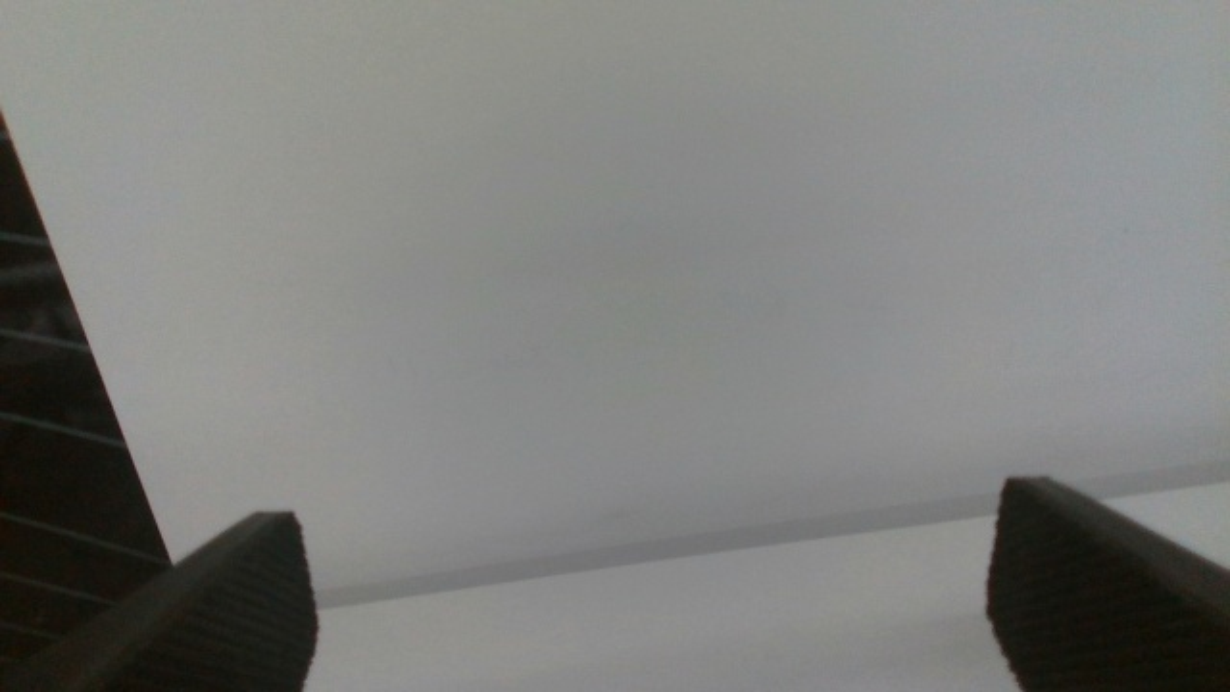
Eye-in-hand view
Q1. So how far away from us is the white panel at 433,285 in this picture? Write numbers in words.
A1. sixty centimetres

